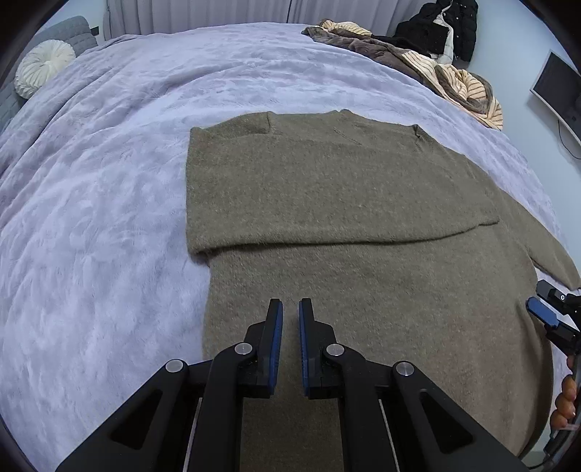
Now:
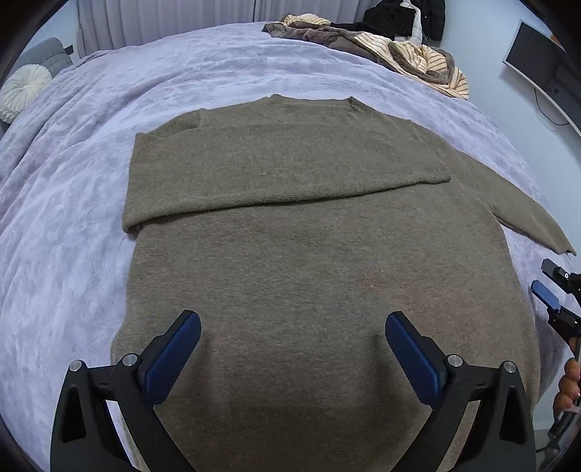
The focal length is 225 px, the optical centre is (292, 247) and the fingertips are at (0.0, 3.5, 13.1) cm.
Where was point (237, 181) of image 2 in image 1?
[334, 211]
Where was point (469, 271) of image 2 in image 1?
[513, 312]
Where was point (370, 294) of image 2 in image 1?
[457, 337]
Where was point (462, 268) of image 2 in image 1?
[509, 310]
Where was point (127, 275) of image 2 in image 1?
[202, 314]
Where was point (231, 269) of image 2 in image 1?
[340, 314]
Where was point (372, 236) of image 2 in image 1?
[456, 282]
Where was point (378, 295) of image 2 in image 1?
[461, 338]
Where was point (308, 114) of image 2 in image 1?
[382, 139]
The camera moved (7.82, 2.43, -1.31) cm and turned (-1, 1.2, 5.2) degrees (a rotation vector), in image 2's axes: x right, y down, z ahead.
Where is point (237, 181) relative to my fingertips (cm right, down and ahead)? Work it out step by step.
Same point in image 1: (334, 211)
Lens distortion: small
Without the rotation = (334, 211) rotated by (1, -1.2, -5.2) degrees = (326, 204)
Disparity in x = 326 - 237 = 89 px
Pixels from centre = 326 - 292 = 34 px
Depth = (focal length × move right - pixels from centre × move ahead) / disparity = (225 × 7.82 - 34 × (-1.31)) / 89 = (1759.5 - (-44.54)) / 89 = 1804.04 / 89 = 20.3 cm
Right of the camera ≈ -5.2 cm
Down from the camera ≈ -6.3 cm
From the fingertips = (right, down, depth) - fingertips = (-5.2, -6.3, 20.3) - (0.0, 3.5, 13.1) = (-5.2, -9.8, 7.2) cm
Would the fingertips close on that exact spot? no
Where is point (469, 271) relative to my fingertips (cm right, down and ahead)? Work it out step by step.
Same point in image 1: (513, 312)
Lens distortion: too large to triangulate
Estimated depth ≈ 16.8 cm
Right of the camera ≈ 17.2 cm
Down from the camera ≈ 2.3 cm
From the fingertips = (right, down, depth) - fingertips = (17.2, 2.3, 16.8) - (0.0, 3.5, 13.1) = (17.2, -1.2, 3.7) cm
Would the fingertips close on that exact spot? no
